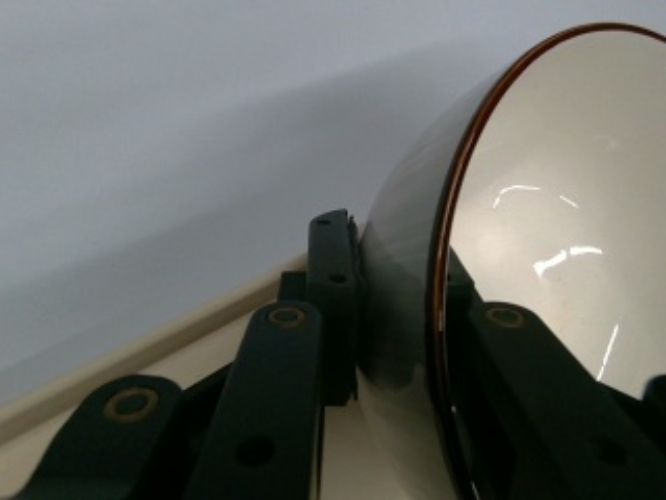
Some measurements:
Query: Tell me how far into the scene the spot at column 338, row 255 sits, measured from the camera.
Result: Seen from the camera, the spot at column 338, row 255 lies at a depth of 3.3 in.
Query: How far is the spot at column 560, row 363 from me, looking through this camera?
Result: From the viewpoint of this photo, the spot at column 560, row 363 is 2.3 in away.
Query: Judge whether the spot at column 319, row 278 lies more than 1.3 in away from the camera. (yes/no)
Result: Yes
